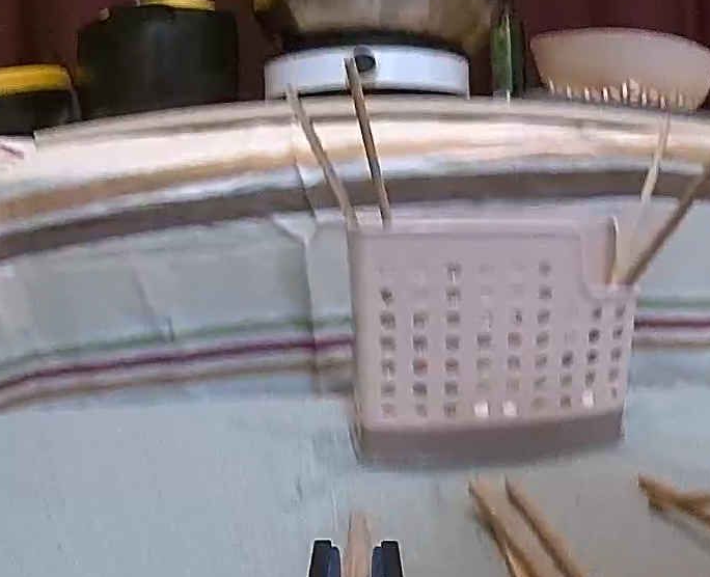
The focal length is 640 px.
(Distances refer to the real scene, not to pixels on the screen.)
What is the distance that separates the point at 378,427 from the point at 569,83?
0.504m

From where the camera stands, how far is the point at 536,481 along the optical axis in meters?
0.347

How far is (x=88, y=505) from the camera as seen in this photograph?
1.082 feet

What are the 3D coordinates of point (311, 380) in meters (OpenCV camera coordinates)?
(-0.040, 0.085, 0.593)

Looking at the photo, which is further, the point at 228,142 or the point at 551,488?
the point at 228,142

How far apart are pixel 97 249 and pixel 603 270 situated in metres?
0.442

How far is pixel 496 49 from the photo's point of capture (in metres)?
0.949

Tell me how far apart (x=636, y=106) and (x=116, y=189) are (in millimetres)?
546

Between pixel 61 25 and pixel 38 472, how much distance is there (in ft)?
3.032

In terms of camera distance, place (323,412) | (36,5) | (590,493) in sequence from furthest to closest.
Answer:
(36,5) → (323,412) → (590,493)

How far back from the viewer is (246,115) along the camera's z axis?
0.640m

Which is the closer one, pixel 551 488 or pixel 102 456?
pixel 551 488

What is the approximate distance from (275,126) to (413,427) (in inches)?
13.93

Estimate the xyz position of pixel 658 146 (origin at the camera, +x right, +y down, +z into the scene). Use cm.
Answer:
(29.1, -14.8, 56.5)

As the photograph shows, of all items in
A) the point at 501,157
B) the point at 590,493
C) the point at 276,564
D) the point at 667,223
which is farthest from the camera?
the point at 501,157

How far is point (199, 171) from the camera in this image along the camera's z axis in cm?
56.3

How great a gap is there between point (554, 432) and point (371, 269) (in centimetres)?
15.8

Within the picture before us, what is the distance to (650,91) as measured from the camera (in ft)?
2.097

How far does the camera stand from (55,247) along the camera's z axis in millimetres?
571

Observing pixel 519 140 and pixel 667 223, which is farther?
pixel 519 140

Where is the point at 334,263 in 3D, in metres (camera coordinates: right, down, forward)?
(-0.018, -0.023, 0.572)

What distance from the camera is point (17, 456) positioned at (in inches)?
15.60

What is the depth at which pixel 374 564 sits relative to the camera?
112mm
